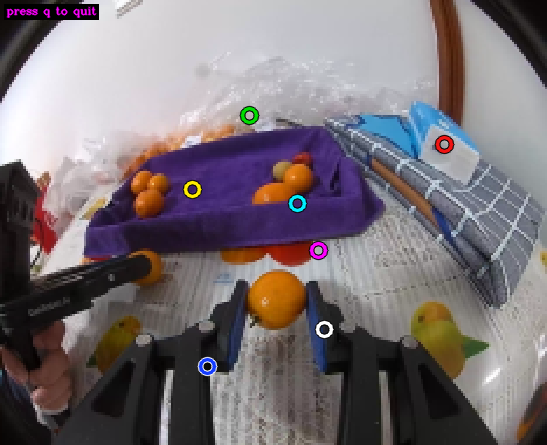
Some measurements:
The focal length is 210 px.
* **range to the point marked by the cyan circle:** 17 cm
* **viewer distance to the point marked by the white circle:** 8 cm
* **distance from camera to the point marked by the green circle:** 39 cm
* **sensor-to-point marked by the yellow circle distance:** 28 cm
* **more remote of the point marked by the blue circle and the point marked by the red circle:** The point marked by the red circle
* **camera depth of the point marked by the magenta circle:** 18 cm
